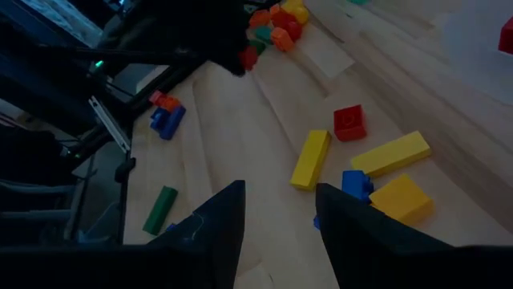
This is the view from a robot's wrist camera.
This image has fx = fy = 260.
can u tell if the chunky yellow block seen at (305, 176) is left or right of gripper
Right
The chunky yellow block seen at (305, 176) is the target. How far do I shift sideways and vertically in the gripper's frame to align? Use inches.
1.7 inches right, then 3.2 inches down
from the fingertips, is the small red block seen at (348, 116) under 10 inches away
Yes
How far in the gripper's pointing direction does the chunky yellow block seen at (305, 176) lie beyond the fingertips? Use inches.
6.7 inches
